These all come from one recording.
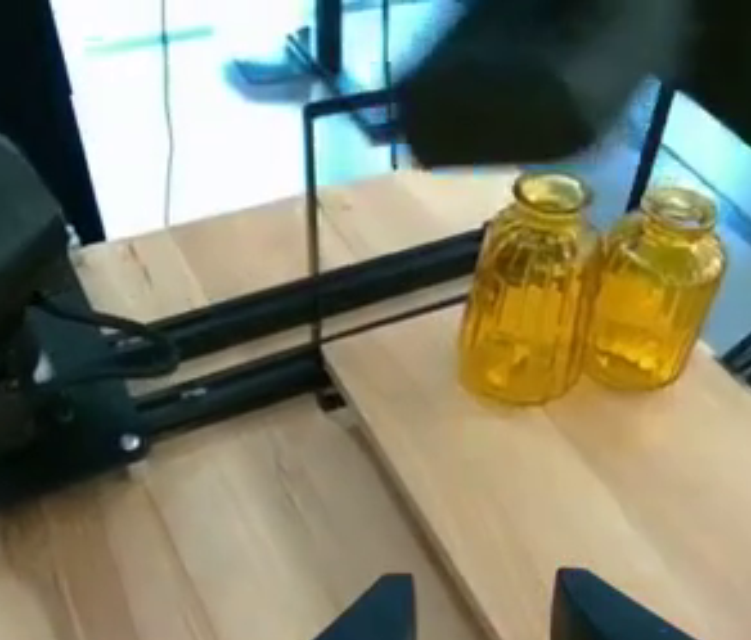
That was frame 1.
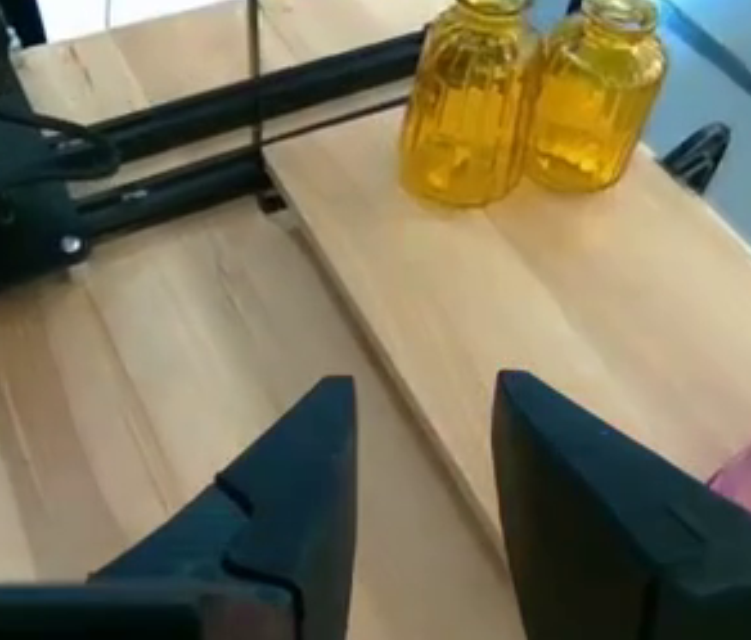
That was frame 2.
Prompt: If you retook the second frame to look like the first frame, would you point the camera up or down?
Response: up

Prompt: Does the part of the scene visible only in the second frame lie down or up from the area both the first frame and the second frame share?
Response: down

